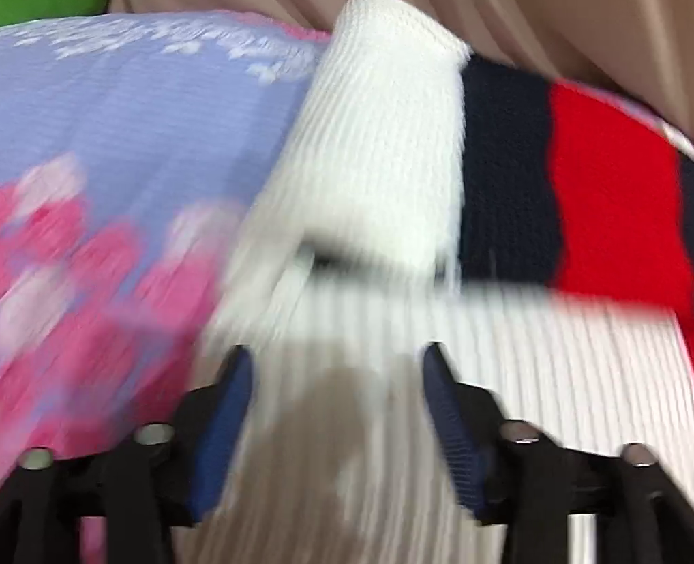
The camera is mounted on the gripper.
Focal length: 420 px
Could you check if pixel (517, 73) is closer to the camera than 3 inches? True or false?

false

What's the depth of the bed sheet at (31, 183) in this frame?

5.9 inches

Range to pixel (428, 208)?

6.1 inches

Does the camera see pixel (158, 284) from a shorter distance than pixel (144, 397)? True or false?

false

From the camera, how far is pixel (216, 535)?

4.0 inches

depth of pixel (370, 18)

7.5 inches

